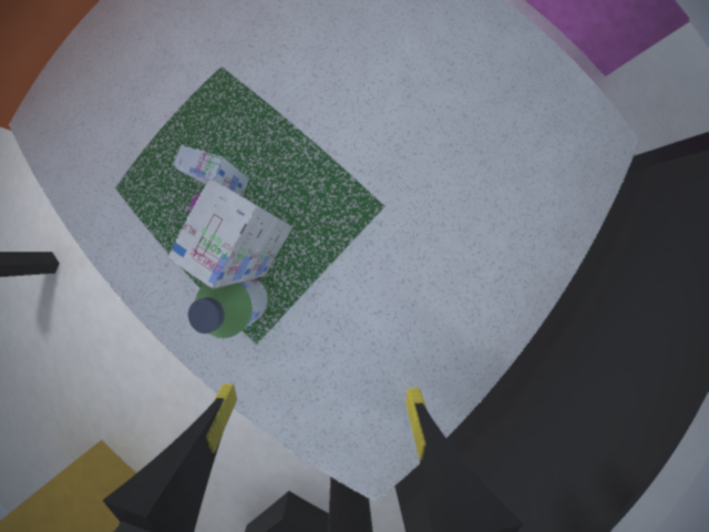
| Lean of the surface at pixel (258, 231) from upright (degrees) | 0° |
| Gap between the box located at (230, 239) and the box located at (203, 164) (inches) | 1.2 inches |
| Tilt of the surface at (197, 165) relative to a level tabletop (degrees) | 0° |
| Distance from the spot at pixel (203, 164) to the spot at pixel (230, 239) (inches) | 4.7 inches |
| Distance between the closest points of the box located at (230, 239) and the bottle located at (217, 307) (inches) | 0.2 inches |
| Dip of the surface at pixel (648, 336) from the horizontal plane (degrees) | 90° |
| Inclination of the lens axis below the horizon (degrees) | 87° |
